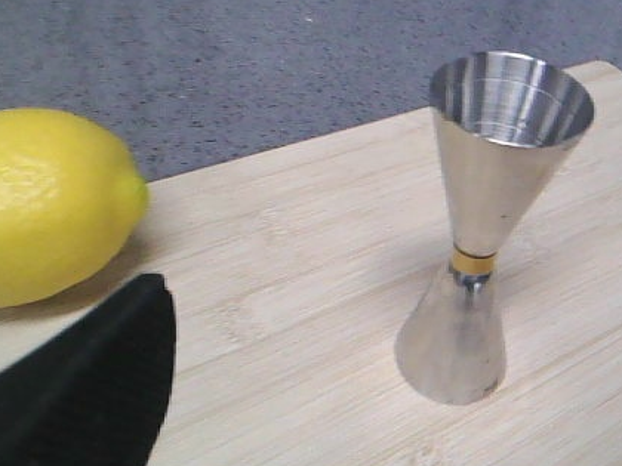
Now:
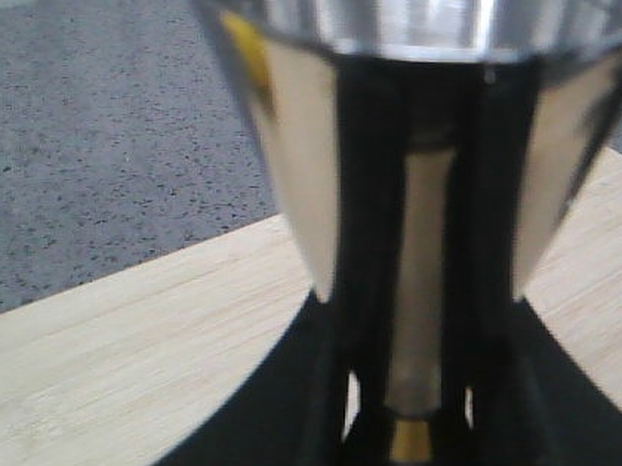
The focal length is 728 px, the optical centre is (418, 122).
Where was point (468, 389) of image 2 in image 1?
on the gripper
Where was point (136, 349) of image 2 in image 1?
[322, 190]
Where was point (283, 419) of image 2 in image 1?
on the gripper
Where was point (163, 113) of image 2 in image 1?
[302, 27]
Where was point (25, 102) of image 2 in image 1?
[199, 9]
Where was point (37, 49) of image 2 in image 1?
out of view
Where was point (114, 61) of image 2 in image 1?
out of view
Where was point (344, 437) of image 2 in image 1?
on the gripper
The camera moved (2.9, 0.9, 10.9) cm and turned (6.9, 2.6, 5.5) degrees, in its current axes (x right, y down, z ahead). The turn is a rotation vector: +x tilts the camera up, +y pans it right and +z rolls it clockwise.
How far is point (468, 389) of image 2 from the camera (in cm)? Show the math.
Same point in image 1: it moves with the camera, so can't triangulate
Depth by eye ≈ 8.2 cm
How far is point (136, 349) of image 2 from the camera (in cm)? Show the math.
Same point in image 1: (322, 190)
Lens distortion: small
With the camera's turn undone = (322, 190) rotated by (-6.9, -2.6, -5.5) degrees = (297, 291)
Parallax in x = 297 - 136 = 161 px
Pixels from centre = 297 - 418 = -121 px
Depth = (focal length · move right - pixels from centre · move ahead) / parallax = (728 · 2.9 - (-121) · 10.9) / 161 = (2111.2 - (-1318.9)) / 161 = 3430.1 / 161 = 21.3 cm
